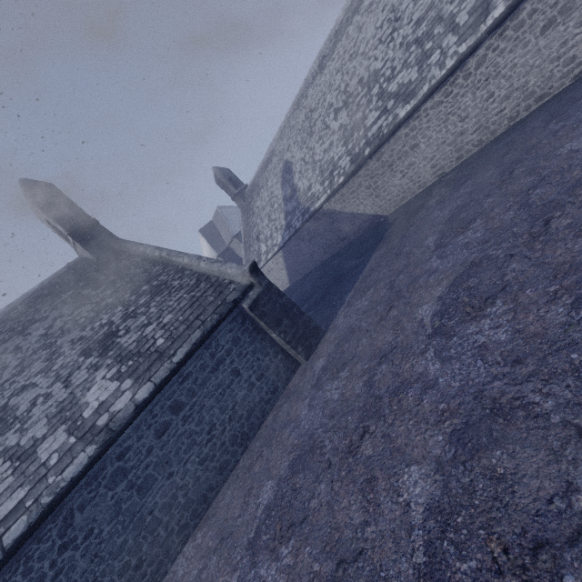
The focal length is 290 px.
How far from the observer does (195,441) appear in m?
7.24

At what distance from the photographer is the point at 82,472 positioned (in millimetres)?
6023

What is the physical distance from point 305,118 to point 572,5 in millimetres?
13513

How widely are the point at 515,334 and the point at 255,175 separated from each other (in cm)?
2644

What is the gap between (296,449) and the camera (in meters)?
5.87

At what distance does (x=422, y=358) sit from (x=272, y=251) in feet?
61.8

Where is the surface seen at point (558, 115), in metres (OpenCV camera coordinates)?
(7.05, -4.61, 7.66)

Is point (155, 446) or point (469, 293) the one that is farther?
point (155, 446)

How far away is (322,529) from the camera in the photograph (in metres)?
3.95

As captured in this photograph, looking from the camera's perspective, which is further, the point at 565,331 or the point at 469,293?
the point at 469,293

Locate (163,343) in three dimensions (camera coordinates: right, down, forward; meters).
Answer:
(-3.53, 1.45, 8.05)

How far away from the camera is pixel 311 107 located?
18.3m

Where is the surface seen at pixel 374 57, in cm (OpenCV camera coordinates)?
(379, -1063, 1327)

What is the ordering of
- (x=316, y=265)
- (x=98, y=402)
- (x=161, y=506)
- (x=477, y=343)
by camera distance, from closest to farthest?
1. (x=477, y=343)
2. (x=161, y=506)
3. (x=98, y=402)
4. (x=316, y=265)

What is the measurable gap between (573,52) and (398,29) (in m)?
6.56

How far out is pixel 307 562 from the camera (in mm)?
3756

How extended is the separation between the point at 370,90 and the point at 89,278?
14563 millimetres

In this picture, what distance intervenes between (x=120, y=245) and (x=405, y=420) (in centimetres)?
1291

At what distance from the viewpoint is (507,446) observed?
2.93 meters

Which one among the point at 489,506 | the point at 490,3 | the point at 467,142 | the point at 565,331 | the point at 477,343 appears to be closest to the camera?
the point at 489,506

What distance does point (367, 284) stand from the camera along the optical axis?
31.9ft

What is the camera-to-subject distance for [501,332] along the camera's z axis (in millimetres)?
4016

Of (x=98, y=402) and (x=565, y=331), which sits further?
(x=98, y=402)
